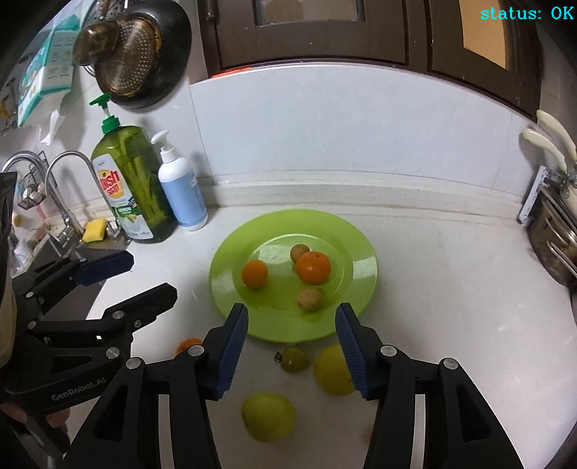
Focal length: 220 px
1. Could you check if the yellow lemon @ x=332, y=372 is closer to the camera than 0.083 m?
no
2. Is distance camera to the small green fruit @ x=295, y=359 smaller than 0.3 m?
yes
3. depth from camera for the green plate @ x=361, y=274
0.267 m
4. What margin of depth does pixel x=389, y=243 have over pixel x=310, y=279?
0.062 m
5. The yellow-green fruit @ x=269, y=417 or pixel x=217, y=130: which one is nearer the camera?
the yellow-green fruit @ x=269, y=417
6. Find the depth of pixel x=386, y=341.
0.217 m
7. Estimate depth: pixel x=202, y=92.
0.278 m
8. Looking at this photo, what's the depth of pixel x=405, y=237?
0.327 m
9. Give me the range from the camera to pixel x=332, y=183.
0.373 m
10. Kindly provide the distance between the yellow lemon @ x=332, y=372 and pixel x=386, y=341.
0.089 m
